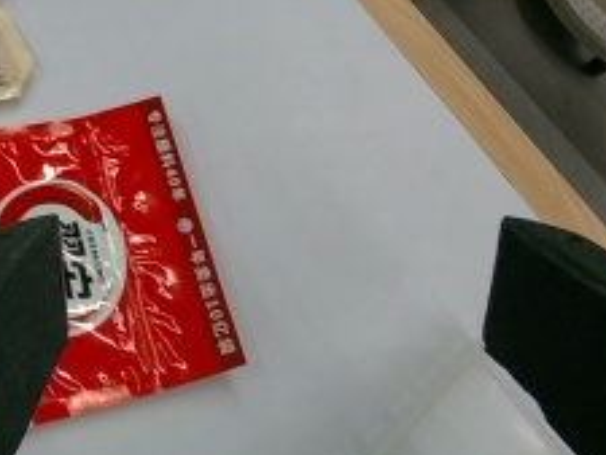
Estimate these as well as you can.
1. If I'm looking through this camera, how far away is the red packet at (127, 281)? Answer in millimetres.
286
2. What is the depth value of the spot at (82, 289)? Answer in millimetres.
276
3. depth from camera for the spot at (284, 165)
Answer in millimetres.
374
